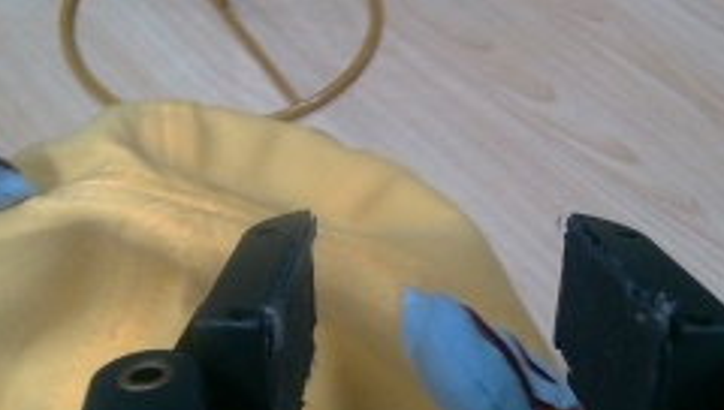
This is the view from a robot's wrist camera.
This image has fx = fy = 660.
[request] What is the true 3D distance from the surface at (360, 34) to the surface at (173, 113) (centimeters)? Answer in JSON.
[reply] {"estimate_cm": 18.8}
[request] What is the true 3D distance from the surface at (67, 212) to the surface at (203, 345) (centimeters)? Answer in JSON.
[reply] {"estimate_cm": 7.2}
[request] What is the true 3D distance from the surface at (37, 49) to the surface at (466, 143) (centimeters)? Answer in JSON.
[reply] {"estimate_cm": 21.2}
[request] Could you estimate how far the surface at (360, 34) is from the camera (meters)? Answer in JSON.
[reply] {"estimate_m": 0.340}
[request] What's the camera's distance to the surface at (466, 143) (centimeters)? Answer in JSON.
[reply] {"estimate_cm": 30.6}
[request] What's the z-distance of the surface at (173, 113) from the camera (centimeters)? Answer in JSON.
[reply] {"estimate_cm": 17.0}
